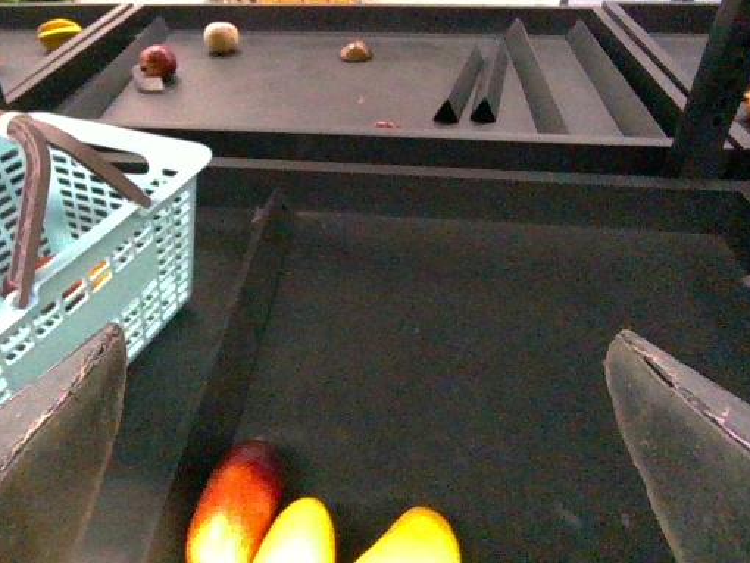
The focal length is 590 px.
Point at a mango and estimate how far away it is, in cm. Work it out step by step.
Location: (299, 537)
Edge pixels: (269, 529), (334, 529)
Size in the image = 334 - 269 = 65 px
True size ~ 4.8 cm
Distance = focal length * true size / size in the image = 590 * 4.8 / 65 = 43.6 cm
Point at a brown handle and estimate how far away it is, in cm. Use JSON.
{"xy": [31, 199], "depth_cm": 38.6}
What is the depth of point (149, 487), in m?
0.494
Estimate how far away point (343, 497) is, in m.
0.489
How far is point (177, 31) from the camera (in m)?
1.567
